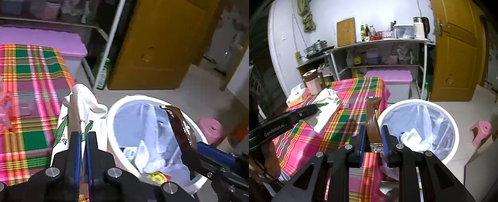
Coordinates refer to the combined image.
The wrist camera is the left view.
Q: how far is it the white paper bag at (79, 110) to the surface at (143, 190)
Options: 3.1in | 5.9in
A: 3.1in
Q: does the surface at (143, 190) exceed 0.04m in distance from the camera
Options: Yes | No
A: Yes
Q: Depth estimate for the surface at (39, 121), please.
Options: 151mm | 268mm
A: 268mm
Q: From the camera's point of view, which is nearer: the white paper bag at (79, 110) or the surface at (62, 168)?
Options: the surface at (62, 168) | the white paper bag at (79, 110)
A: the surface at (62, 168)
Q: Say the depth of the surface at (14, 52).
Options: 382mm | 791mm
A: 382mm
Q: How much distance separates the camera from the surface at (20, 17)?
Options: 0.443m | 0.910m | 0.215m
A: 0.910m
